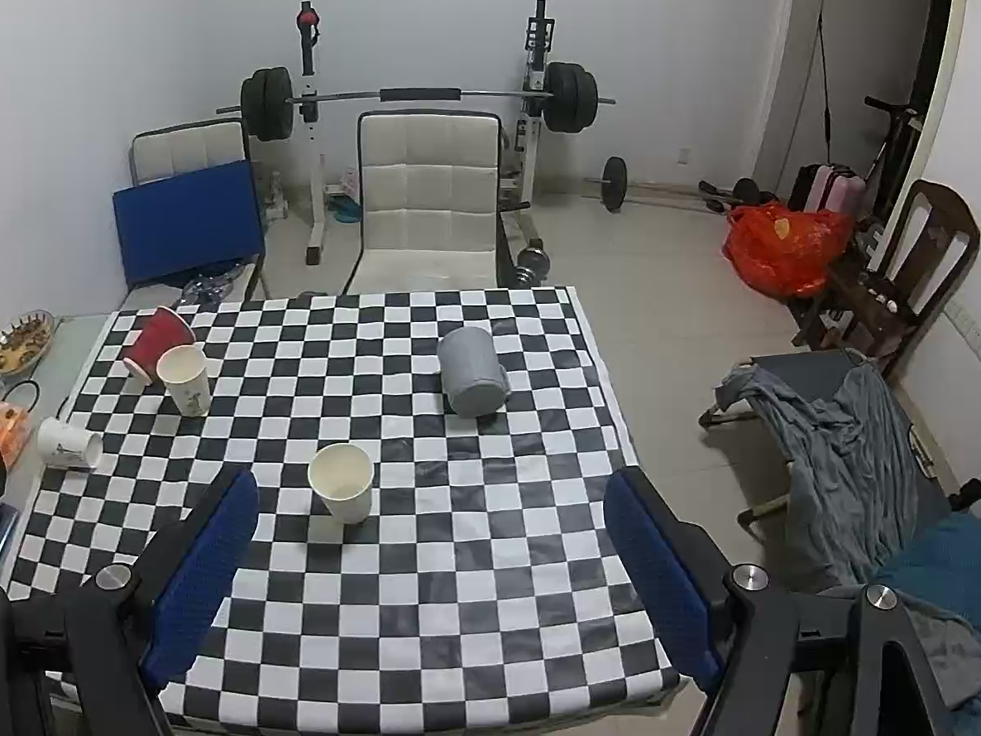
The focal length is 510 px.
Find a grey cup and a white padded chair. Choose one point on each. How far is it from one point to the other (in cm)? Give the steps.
Grey cup: at (473, 369), depth ≈ 70.9 cm
White padded chair: at (430, 204), depth ≈ 151.1 cm
Difference across the image ≈ 44.3 cm
Depth difference = 151.1 − 70.9 = 80.2 cm
Distance = √(difference across the image² + depth difference²) = √(44.3² + 80.2²) = 91.6 cm
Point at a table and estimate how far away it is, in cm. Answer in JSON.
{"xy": [434, 642], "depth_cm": 50.4}
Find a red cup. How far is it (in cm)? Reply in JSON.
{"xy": [159, 339], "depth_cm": 76.3}
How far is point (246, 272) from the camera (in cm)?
153.3
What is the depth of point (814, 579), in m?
0.962
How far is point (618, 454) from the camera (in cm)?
69.1
